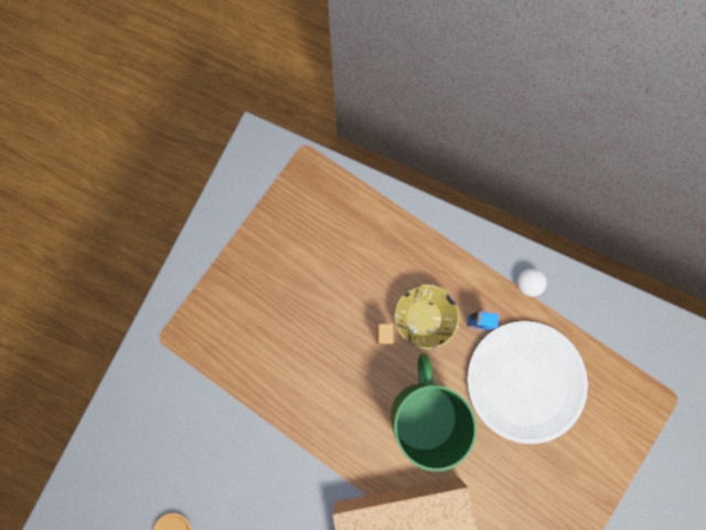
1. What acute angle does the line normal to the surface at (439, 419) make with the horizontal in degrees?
90°
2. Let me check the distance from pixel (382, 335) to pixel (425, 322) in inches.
3.3 inches
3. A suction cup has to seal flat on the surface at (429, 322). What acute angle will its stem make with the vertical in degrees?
0°
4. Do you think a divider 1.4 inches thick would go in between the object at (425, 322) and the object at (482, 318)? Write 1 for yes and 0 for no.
0
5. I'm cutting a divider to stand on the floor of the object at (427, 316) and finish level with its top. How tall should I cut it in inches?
1.3 inches
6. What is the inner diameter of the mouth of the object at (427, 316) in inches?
3.2 inches
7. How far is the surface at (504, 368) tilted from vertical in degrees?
90°
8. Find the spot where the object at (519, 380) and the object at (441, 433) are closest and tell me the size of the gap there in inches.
0.9 inches
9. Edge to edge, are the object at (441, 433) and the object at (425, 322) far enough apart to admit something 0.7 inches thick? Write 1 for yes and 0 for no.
0
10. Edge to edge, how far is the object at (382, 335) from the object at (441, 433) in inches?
1.5 inches
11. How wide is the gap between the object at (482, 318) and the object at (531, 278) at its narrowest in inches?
2.2 inches
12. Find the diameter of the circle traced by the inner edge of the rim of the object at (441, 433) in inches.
3.6 inches
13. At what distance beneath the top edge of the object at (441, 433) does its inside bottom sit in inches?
4.0 inches
